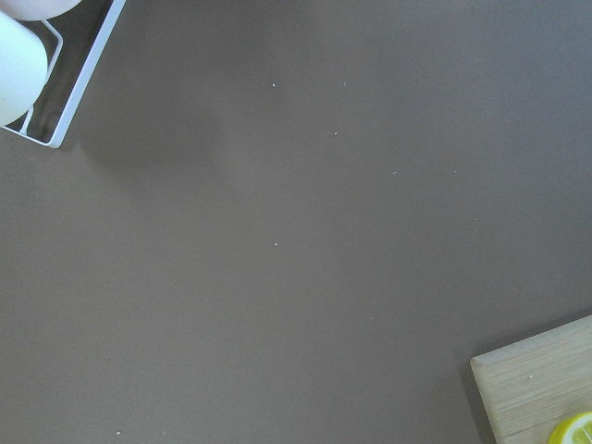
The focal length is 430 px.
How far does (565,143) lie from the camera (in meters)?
0.369

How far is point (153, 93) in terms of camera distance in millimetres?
358

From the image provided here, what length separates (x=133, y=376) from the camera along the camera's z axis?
356 mm

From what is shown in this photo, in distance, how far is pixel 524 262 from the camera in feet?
1.207

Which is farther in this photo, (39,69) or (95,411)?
(95,411)

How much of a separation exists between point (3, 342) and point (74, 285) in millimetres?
75

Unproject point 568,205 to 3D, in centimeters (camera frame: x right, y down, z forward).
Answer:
(23.4, -1.6, 36.9)

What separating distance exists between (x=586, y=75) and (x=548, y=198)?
4.41 inches

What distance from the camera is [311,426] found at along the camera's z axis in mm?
361

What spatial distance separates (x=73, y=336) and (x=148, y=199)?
0.423 ft

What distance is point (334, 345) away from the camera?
1.188ft

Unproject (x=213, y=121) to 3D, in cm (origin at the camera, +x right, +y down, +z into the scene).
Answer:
(-6.9, -8.6, 35.9)

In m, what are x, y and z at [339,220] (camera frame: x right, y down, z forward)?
(0.036, -0.003, 0.362)

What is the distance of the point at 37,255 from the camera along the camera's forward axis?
0.354 meters

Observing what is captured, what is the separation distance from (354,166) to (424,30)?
129 mm

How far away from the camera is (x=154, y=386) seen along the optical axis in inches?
14.06

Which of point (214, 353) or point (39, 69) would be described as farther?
point (214, 353)

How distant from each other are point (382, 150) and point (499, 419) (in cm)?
24.0

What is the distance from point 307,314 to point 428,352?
10.8 centimetres

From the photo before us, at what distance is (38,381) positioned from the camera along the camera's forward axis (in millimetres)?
354
